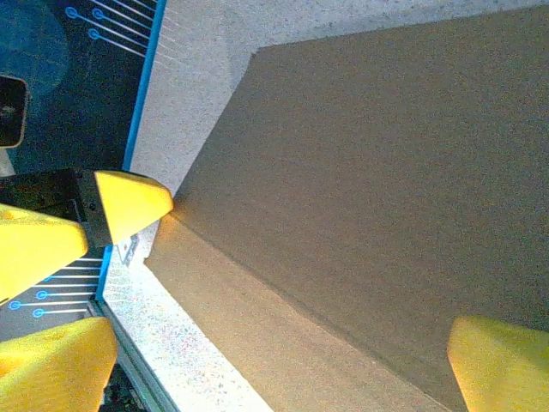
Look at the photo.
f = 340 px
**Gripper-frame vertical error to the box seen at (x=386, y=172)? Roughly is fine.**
Shift 2 cm up.

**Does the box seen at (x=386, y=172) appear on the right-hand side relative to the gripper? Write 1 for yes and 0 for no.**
1

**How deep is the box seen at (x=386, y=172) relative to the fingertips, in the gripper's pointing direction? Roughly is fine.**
I'd say 8 cm.

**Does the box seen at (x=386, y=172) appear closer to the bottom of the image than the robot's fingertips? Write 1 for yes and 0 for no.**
0.

